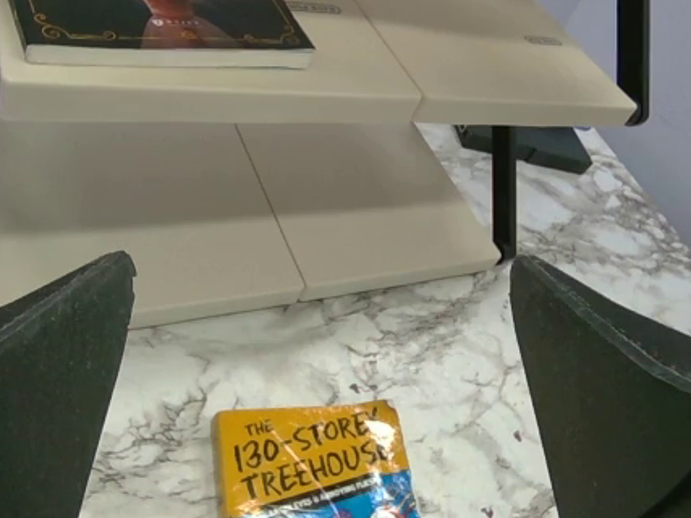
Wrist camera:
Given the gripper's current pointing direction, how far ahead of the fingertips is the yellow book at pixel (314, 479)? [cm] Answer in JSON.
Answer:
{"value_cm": 4.0}
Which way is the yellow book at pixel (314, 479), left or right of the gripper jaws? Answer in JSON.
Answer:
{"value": "left"}
